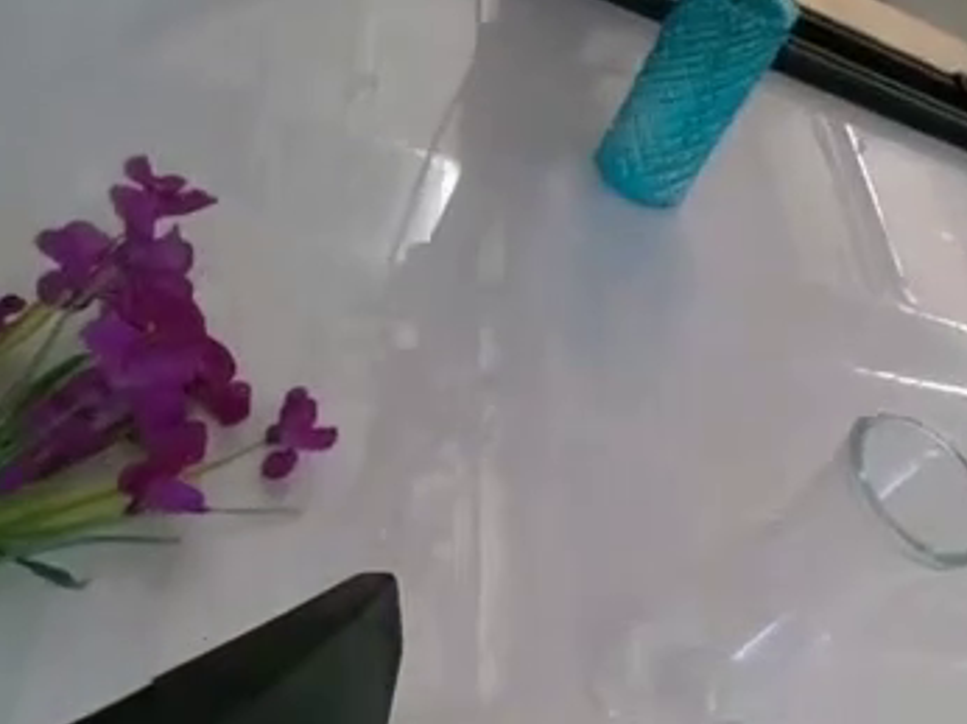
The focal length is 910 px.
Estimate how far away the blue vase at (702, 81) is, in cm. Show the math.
True size ≈ 5.0 cm
Endpoints: (653, 53), (742, 104)
Size in pixels = √((742 - 653)² + (104 - 53)²) = 103 px
Distance = focal length × true size / size in pixels = 910 × 5.0 / 103 = 44.2 cm
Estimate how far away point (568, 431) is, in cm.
38.1
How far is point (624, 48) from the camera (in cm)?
57.3
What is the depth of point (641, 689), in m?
0.329
